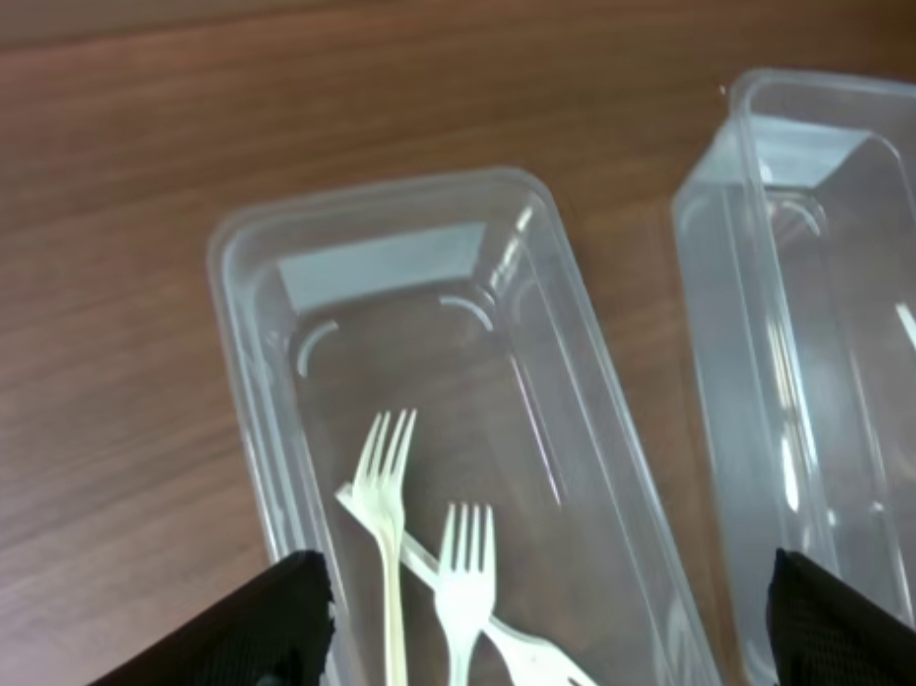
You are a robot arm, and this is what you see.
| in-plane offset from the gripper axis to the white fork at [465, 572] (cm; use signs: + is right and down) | -4, 16 |
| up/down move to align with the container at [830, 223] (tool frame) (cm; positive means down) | 3 |
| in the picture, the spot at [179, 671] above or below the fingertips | below |
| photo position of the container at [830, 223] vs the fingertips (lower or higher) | higher |
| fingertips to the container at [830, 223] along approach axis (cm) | 34 |
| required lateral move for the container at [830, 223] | right |
